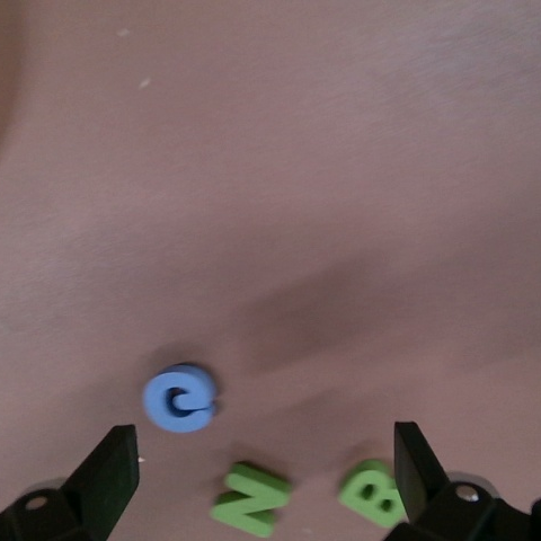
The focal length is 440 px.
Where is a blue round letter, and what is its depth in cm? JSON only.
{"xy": [180, 399], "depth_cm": 20.0}
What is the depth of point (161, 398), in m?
0.199
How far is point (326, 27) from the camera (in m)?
0.169
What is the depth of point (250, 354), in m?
0.201
